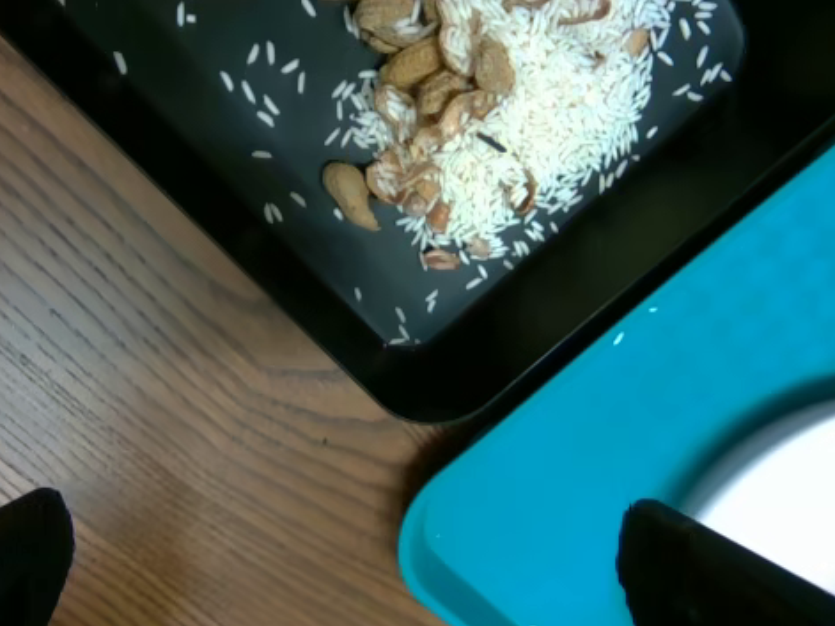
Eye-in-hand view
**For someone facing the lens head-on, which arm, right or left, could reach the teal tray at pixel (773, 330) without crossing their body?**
left

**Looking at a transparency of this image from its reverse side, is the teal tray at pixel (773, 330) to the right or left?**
left

